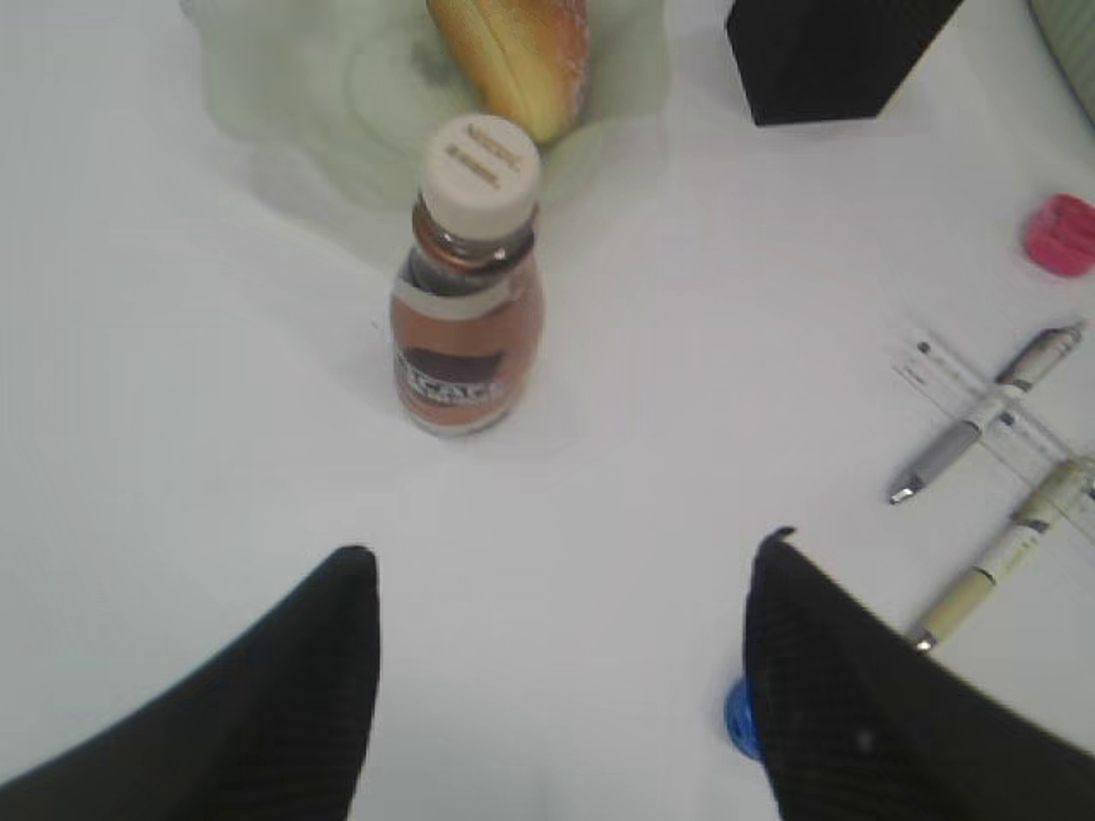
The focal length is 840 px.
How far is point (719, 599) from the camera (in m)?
0.357
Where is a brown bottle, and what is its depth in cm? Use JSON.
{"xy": [466, 295], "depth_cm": 26.1}
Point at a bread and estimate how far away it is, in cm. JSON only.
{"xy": [522, 50], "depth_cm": 38.2}
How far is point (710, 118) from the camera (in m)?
0.449
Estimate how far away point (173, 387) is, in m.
0.359
